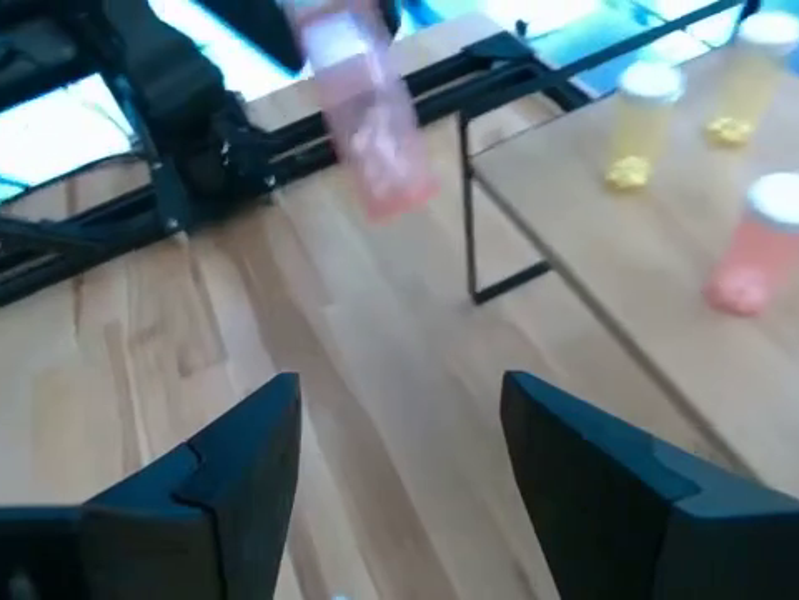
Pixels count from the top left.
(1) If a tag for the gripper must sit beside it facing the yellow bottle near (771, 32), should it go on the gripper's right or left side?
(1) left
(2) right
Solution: 2
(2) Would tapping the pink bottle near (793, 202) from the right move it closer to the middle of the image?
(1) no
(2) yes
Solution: 2
